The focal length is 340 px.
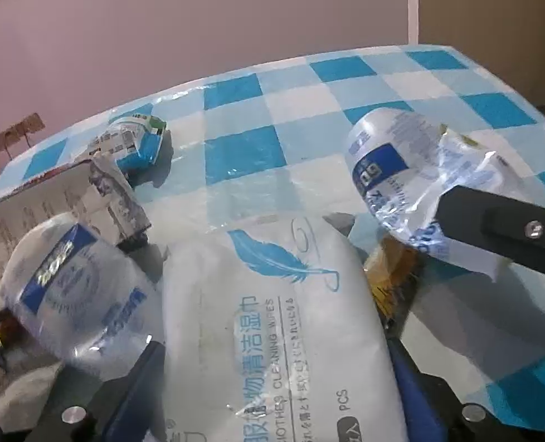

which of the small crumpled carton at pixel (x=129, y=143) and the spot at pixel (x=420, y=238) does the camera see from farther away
The small crumpled carton at pixel (x=129, y=143).
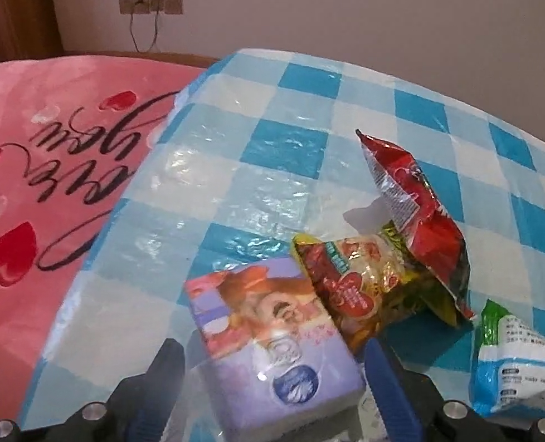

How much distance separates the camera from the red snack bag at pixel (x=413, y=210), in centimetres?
Looks like 17.2 centimetres.
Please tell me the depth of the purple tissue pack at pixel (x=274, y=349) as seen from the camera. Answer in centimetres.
11.7 centimetres, roughly.
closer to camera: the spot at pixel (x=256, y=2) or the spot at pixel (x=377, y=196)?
The spot at pixel (x=377, y=196), by the look of it.
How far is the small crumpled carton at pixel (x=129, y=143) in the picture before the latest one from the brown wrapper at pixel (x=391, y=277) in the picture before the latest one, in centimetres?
approx 20.2 centimetres
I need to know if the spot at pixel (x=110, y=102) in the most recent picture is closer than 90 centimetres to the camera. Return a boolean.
true
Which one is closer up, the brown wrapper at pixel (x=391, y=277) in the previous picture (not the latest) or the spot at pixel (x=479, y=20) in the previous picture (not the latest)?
The brown wrapper at pixel (x=391, y=277) in the previous picture (not the latest), it seems.
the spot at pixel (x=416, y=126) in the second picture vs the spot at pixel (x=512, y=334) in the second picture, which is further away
The spot at pixel (x=416, y=126) in the second picture sits farther back.
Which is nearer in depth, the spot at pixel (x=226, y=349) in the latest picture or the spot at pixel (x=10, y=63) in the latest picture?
I'd say the spot at pixel (x=226, y=349) in the latest picture.
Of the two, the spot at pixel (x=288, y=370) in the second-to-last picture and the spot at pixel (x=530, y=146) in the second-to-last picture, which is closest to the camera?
The spot at pixel (x=288, y=370) in the second-to-last picture is nearer.
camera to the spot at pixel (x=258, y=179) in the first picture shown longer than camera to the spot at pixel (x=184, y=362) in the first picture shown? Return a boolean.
true
